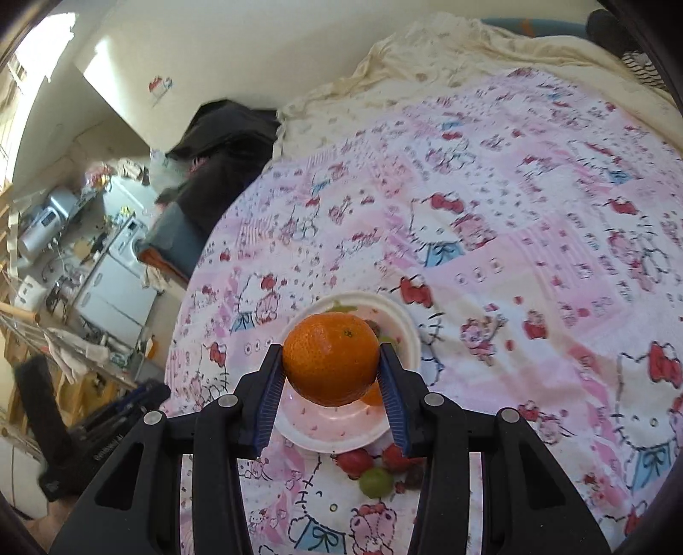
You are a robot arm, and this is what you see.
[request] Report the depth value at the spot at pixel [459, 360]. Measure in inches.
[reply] 9.0 in.
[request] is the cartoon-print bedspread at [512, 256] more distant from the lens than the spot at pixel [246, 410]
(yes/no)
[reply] Yes.
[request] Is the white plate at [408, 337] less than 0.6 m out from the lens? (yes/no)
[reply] Yes.
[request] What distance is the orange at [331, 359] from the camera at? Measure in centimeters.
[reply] 10.0 cm.
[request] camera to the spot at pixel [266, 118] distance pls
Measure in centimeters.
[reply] 118.4 cm.
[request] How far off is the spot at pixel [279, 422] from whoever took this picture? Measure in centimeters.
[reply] 27.3 cm.
